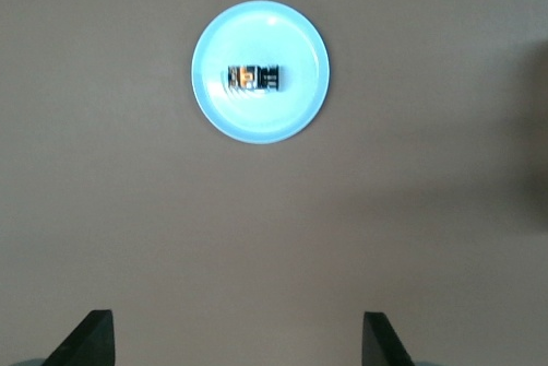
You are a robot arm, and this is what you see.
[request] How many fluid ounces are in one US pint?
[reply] There are 16 US fluid ounces in one US pint.
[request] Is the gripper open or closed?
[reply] It's open.
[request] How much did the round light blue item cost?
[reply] Can't tell from the photo.
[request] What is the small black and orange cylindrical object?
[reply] It looks like a battery.
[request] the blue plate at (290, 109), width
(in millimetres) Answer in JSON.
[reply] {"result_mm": 187}
